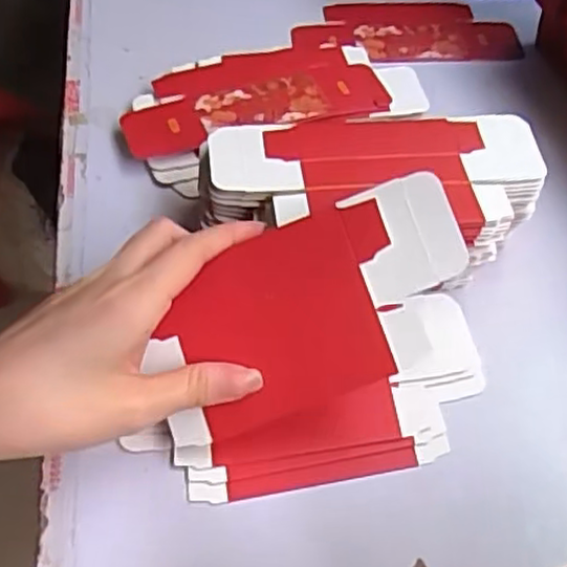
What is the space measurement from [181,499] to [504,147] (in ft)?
0.81

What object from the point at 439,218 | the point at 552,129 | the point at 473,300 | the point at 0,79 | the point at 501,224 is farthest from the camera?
the point at 0,79

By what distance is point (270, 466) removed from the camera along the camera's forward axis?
0.34m

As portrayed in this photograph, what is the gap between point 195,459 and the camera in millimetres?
338

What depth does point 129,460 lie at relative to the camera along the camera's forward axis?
343 mm

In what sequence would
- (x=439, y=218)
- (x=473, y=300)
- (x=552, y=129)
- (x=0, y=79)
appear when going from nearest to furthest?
1. (x=439, y=218)
2. (x=473, y=300)
3. (x=552, y=129)
4. (x=0, y=79)

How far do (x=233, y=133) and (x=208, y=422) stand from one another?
15.8 cm

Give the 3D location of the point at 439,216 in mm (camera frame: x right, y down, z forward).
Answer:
(69, -30, 309)

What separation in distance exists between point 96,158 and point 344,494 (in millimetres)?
263

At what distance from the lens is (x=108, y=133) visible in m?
0.48

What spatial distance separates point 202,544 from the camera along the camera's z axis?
1.049ft

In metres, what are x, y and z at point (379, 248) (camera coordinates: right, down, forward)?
(0.043, -0.015, 0.314)

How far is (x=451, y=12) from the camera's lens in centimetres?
57.0

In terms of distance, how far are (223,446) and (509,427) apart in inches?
5.90

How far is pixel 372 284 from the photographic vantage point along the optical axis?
31.4cm

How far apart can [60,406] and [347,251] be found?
0.13 meters

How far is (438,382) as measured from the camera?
14.25 inches

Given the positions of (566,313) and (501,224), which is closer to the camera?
(501,224)

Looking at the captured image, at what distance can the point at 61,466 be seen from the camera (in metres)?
0.34

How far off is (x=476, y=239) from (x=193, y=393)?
0.529ft

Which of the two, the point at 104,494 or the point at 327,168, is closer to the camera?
the point at 104,494

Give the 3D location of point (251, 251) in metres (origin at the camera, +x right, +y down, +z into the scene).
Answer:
(-0.014, -0.015, 0.329)

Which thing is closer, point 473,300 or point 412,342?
point 412,342
